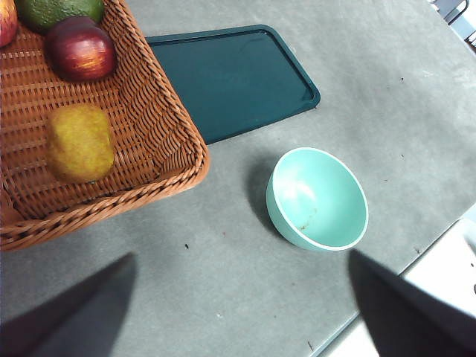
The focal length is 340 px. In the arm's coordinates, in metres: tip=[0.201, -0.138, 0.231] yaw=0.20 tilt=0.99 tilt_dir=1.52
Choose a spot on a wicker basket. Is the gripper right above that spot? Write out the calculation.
Wicker basket: at (160, 126)
Spot straight below the gripper: (159, 342)
Offset right in the picture: about -0.032 m
Offset up in the picture: about 0.189 m
Picture right, in the arm's axes = (cos(yaw), sin(yaw)) = (cos(0.20), sin(0.20)) = (0.980, 0.199)
Picture up, in the arm's axes = (-sin(yaw), cos(yaw)) = (-0.199, 0.980)
Move = offset right * picture right + offset up * picture up = -0.032 * (0.980, 0.199) + 0.189 * (-0.199, 0.980) = (-0.069, 0.179) m
New position = tip + move = (0.201, -0.138) + (-0.069, 0.179) = (0.132, 0.041) m
Distance to move = sqrt((-0.069)^2 + 0.179^2) = 0.192 m
Lined up (within 0.02 m)? 0.192 >= 0.02, so no
